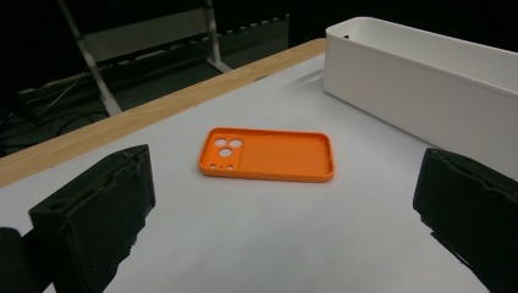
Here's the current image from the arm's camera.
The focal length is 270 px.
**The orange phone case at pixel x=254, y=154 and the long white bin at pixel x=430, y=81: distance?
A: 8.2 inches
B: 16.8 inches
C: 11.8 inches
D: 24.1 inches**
A

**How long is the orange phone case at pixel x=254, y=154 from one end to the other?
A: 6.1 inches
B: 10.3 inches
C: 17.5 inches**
A

